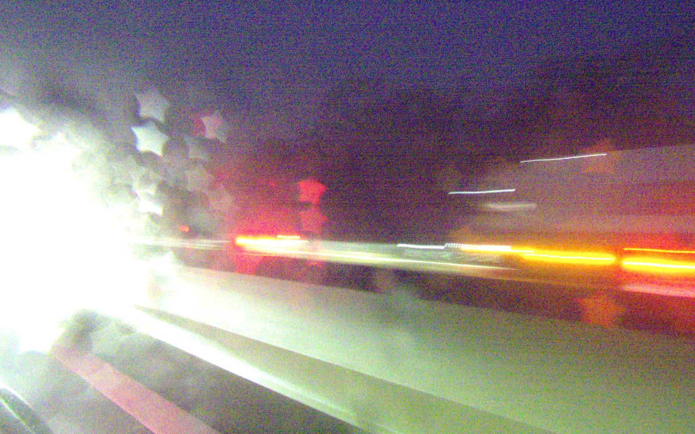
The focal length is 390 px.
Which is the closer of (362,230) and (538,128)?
(538,128)

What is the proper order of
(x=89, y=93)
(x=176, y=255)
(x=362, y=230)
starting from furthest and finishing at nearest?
1. (x=362, y=230)
2. (x=176, y=255)
3. (x=89, y=93)

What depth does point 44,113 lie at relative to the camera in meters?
1.12

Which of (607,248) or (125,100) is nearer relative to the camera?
(125,100)

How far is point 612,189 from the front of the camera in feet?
41.5

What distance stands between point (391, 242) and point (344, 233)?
6687 millimetres

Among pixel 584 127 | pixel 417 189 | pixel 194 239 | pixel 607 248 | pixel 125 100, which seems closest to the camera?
pixel 125 100

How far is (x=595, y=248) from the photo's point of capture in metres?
12.7

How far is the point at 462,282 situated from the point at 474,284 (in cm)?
39

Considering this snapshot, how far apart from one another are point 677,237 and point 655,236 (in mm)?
485

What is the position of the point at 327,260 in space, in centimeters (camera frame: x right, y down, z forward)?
(-33, 69, 641)

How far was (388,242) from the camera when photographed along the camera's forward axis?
37.5 m

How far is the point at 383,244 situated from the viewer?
124 ft

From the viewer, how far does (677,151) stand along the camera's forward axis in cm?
1154

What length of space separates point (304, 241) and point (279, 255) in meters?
1.17

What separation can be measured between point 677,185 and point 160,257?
14322 mm

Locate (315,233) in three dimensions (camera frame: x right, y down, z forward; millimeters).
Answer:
(-3713, 1796, 45786)

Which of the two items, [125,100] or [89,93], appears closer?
[89,93]

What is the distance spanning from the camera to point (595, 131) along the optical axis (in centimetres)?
2859

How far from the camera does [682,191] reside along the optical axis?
11.4 metres

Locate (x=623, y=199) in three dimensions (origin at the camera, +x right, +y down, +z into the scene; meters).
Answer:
(8.52, -0.51, 12.49)

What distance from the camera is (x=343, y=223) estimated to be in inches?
1764

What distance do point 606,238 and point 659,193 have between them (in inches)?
71.0
